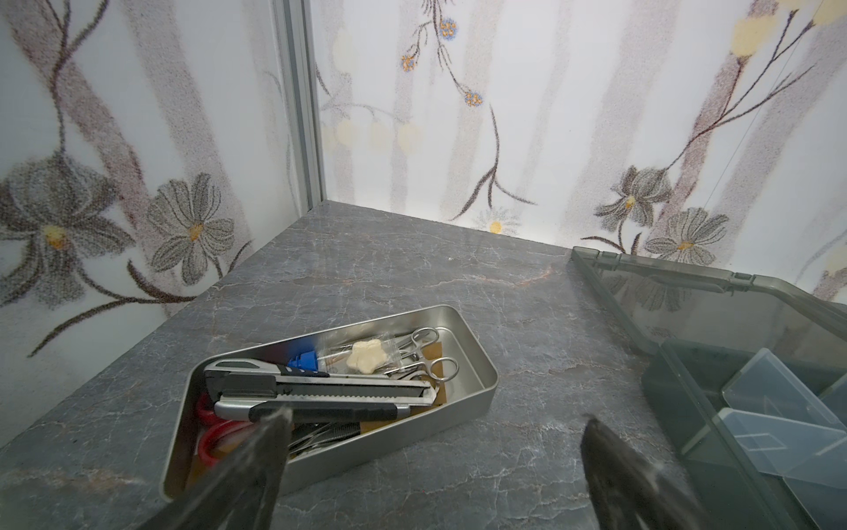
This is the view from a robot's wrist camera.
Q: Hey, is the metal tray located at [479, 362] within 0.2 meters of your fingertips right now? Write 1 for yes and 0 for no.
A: 1
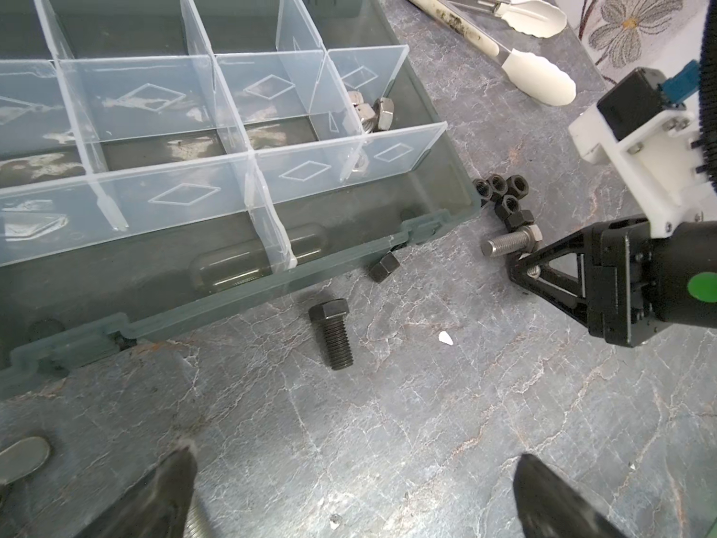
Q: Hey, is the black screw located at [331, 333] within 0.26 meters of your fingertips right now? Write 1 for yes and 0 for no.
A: 1
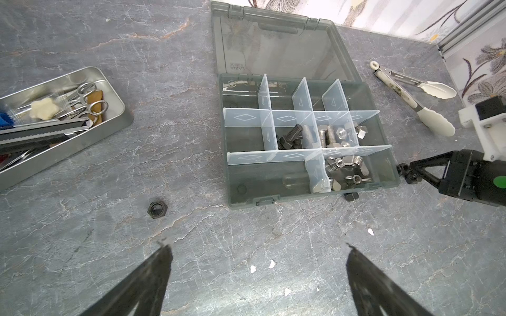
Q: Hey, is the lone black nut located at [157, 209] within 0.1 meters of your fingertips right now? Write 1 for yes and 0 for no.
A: 0
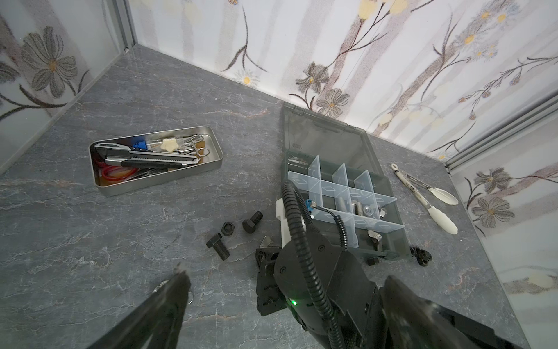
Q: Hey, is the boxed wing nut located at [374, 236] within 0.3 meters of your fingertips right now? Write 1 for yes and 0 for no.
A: 0
